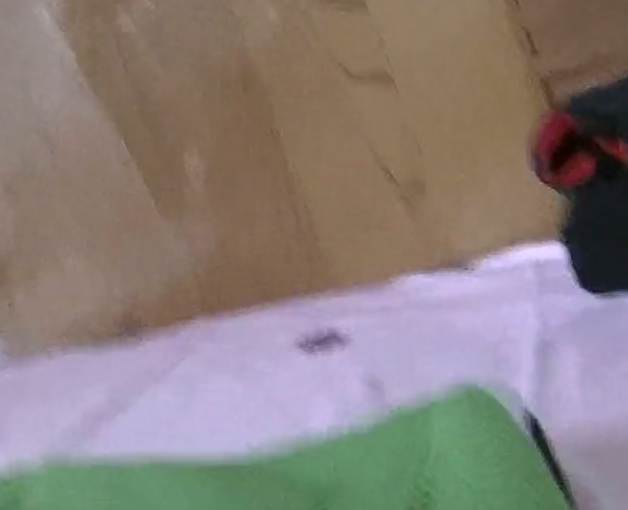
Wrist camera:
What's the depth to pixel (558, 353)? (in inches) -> 11.4
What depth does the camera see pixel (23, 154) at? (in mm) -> 482
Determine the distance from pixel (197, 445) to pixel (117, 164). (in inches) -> 9.0
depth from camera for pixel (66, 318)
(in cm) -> 52.0
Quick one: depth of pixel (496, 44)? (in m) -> 0.361
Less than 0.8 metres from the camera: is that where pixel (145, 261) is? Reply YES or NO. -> YES
